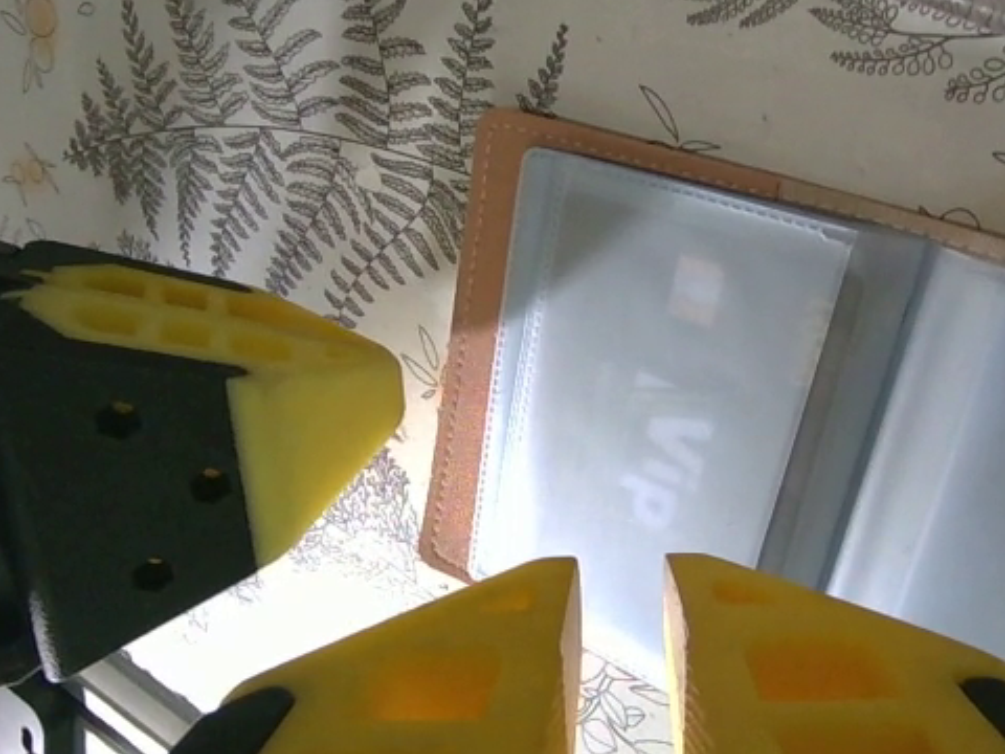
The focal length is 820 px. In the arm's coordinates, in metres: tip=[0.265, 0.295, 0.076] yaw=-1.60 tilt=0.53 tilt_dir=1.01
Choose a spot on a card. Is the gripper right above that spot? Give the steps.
Card: pixel (666, 457)
Spot straight below the gripper: (756, 445)
Error right in the image ≈ -0.017 m
Error up in the image ≈ -0.004 m
Image right, in the arm's axes = (cos(yaw), sin(yaw)) = (cos(-1.60), sin(-1.60)) = (-0.029, -1.000)
Image up, in the arm's axes = (-sin(yaw), cos(yaw)) = (1.000, -0.029)
Move = error right · image right + error up · image up = -0.017 · (-0.029, -1.000) + (-0.004) · (1.000, -0.029) = (-0.004, 0.017) m
New position = tip + move = (0.265, 0.295) + (-0.004, 0.017) = (0.261, 0.312) m
Length of the move = √((-0.004)² + 0.017²) = 0.017 m
Lined up (within 0.02 m)? 0.017 < 0.02, so yes
